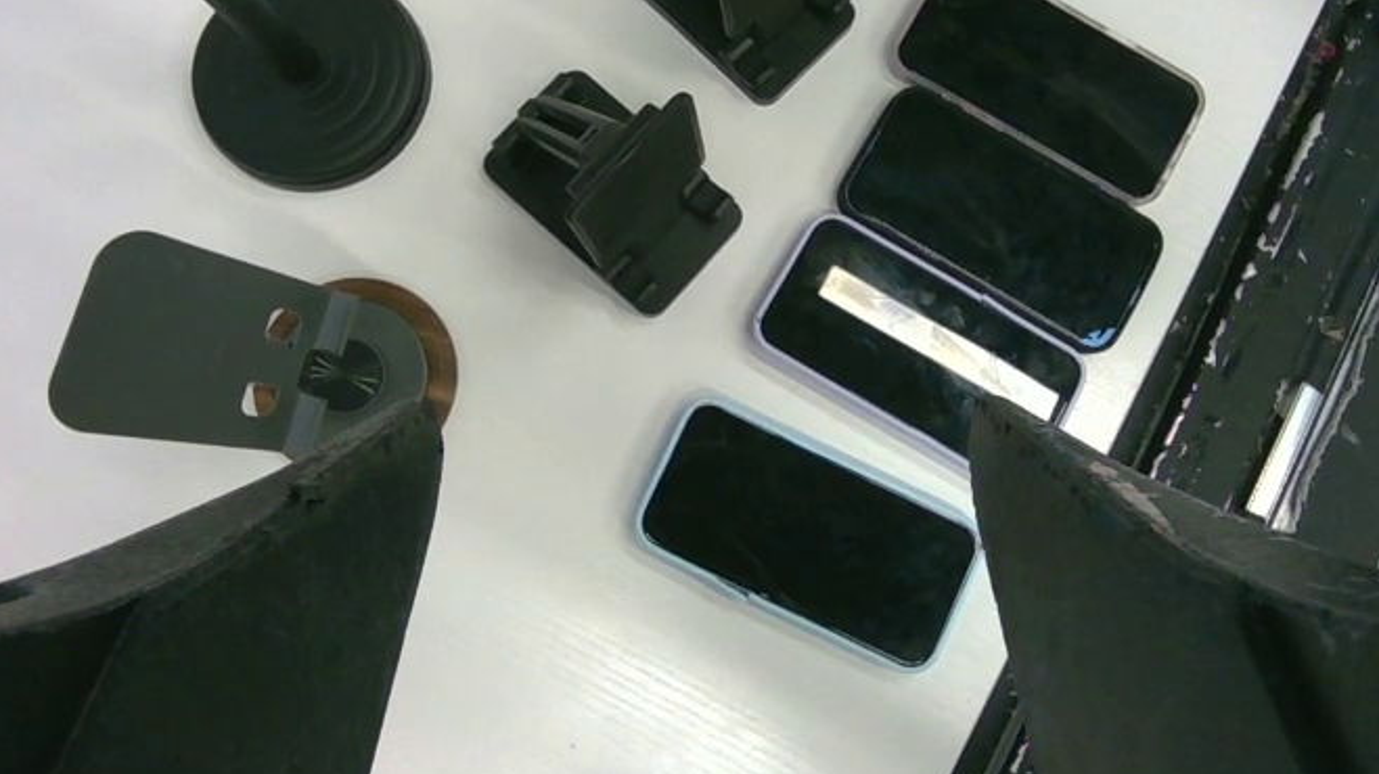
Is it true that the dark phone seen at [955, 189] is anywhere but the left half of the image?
Yes.
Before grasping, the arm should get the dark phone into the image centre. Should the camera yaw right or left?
Right.
